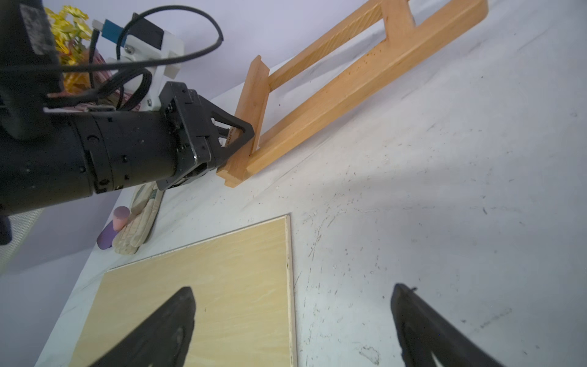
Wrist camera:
Relative to the jaws, the side-to-side position of the pale plywood board at [235, 268] is 7 centimetres left.
